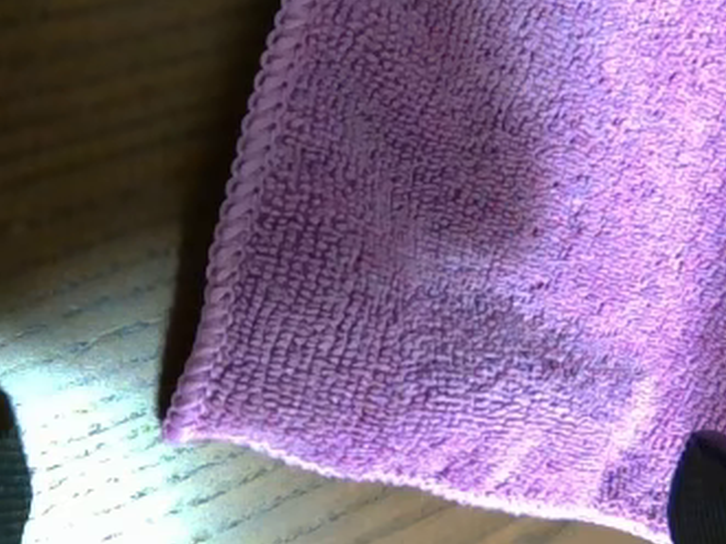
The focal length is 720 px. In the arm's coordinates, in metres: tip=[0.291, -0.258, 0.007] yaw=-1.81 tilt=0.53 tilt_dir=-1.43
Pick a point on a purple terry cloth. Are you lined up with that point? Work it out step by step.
Purple terry cloth: at (628, 218)
Spot straight below the gripper: (282, 408)
Gap right in the picture ≈ 0.073 m
Gap up in the picture ≈ 0.021 m
Picture right, in the arm's axes = (cos(yaw), sin(yaw)) = (cos(-1.81), sin(-1.81)) = (-0.237, -0.972)
Picture up, in the arm's axes = (-sin(yaw), cos(yaw)) = (0.972, -0.237)
Move = gap right × picture right + gap up × picture up = 0.073 × (-0.237, -0.972) + 0.021 × (0.972, -0.237) = (0.003, -0.076) m
Goal = tip + move = (0.291, -0.258) + (0.003, -0.076) = (0.294, -0.334) m
Length of the move = √(0.003² + (-0.076)²) = 0.076 m
Lined up (within 0.02 m)? 0.076 ≥ 0.02, so no
